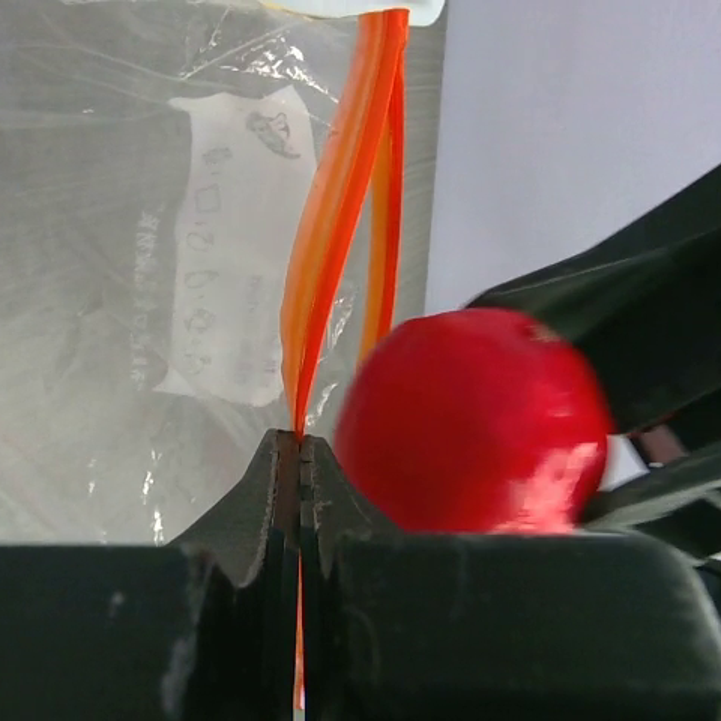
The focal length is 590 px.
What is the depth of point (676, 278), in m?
0.188
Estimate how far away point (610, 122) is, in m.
0.675
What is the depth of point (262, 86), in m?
0.445
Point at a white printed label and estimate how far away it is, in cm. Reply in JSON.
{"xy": [253, 146], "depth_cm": 45.3}
